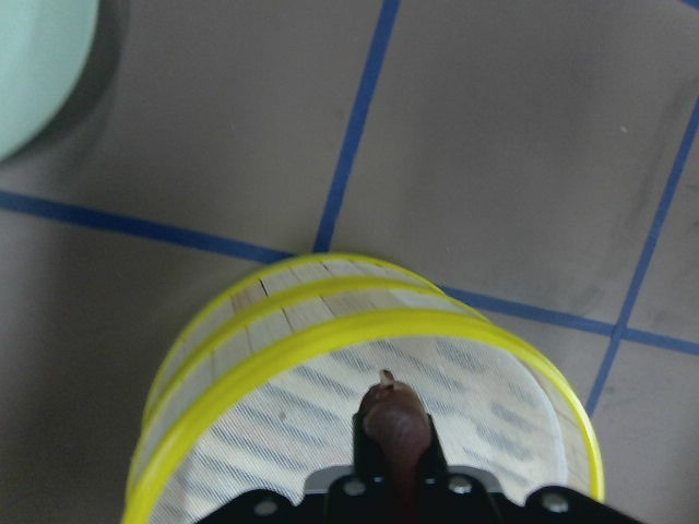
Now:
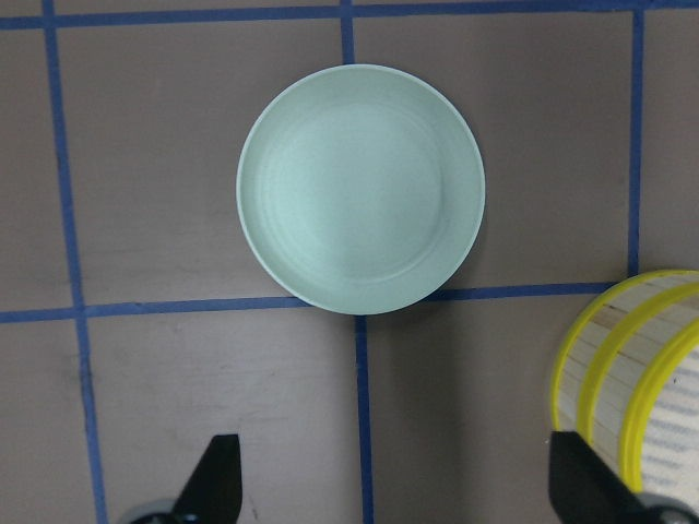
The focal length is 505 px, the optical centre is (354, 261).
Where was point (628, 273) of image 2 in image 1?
[314, 247]
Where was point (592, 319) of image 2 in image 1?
[234, 296]
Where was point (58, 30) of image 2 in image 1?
out of view
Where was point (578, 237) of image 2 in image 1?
[255, 173]
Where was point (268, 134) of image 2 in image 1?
out of view
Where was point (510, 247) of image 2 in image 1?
[144, 153]
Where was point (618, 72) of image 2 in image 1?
out of view
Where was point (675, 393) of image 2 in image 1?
[276, 433]
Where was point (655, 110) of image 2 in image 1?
[413, 29]
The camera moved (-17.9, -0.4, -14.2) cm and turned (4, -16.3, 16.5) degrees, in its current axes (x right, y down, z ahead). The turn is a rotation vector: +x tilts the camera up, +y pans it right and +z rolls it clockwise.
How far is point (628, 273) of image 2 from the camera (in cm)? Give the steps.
Same point in image 1: (314, 247)
Lens distortion: small
With the camera's turn undone = (314, 247) rotated by (-4, 16.3, -16.5) degrees = (460, 273)
Parallax in x = 460 - 628 = -168 px
Pixels from centre = 460 - 354 = 106 px
Depth = (focal length · move right - pixels from centre · move ahead) / parallax = (505 · (-17.9) - 106 · (-14.2)) / (-168) = (-9039.5 - (-1505.2)) / (-168) = -7534.3 / (-168) = 44.8 cm
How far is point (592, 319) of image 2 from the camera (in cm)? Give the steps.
Same point in image 1: (234, 296)
Lens distortion: small
With the camera's turn undone = (234, 296) rotated by (-4, 16.3, -16.5) degrees = (397, 342)
Parallax in x = 397 - 592 = -195 px
Pixels from centre = 397 - 354 = 43 px
Depth = (focal length · move right - pixels from centre · move ahead) / parallax = (505 · (-17.9) - 43 · (-14.2)) / (-195) = (-9039.5 - (-610.6)) / (-195) = -8428.9 / (-195) = 43.2 cm
